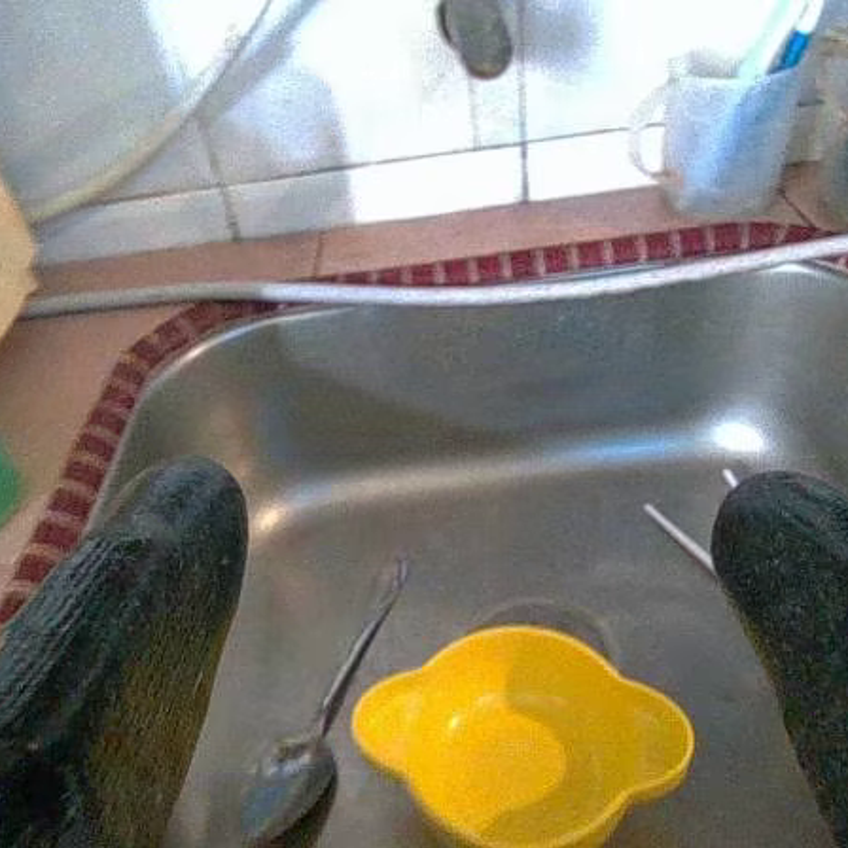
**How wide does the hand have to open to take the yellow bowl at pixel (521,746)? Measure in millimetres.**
approx. 109mm

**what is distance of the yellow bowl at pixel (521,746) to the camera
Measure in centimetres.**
approx. 36.7cm

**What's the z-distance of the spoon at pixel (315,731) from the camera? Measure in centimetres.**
approx. 40.5cm

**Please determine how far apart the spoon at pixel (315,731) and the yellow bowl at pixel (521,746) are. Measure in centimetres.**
approx. 11.2cm

